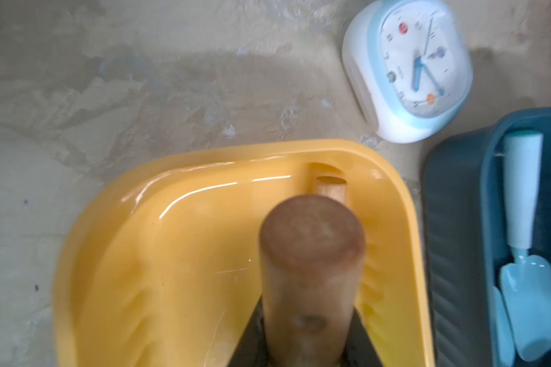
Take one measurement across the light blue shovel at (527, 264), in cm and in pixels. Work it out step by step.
True span ≈ 19.8 cm
Edges: (511, 133), (540, 357)
Span in pixels = sqrt((540 - 511)^2 + (357 - 133)^2) = 226 px
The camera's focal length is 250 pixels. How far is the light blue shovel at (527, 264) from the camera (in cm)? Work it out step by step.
Distance from the camera = focal length * true span / span in pixels = 250 * 19.8 / 226 = 21.9 cm
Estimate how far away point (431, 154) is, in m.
0.210
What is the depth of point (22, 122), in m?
0.133
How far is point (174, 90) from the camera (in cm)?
15.6
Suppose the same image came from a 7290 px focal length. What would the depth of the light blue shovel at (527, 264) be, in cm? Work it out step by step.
Distance from the camera = focal length * true span / span in pixels = 7290 * 19.8 / 226 = 638.7 cm
